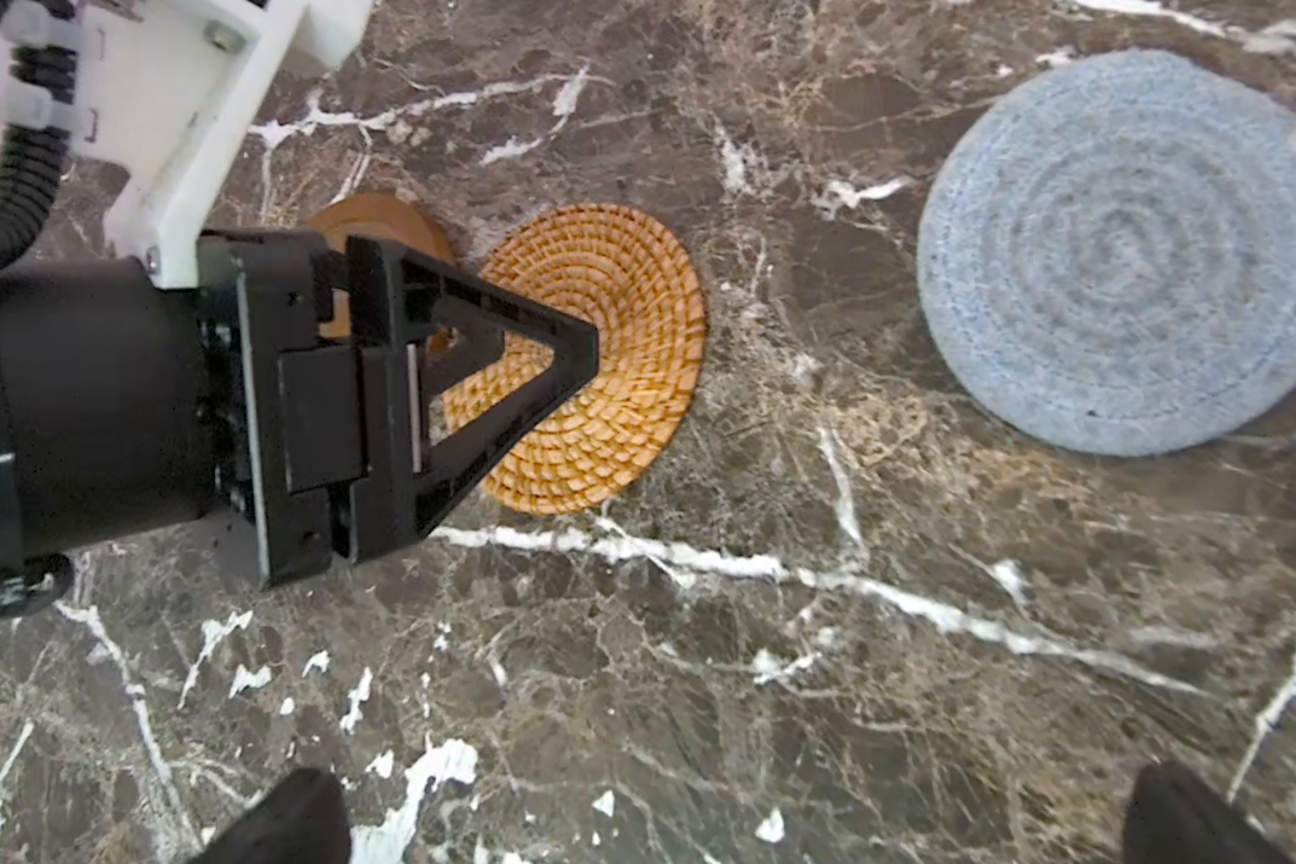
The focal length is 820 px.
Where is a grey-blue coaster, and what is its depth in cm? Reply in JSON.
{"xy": [1134, 251], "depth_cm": 21.8}
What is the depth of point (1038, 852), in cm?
19.4
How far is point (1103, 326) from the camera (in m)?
0.216
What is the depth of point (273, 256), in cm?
15.9
